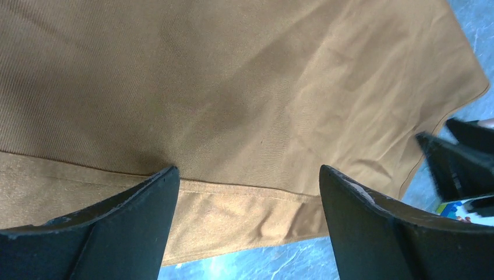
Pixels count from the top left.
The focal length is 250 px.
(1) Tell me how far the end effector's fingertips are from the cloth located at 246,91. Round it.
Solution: It's 5 cm.
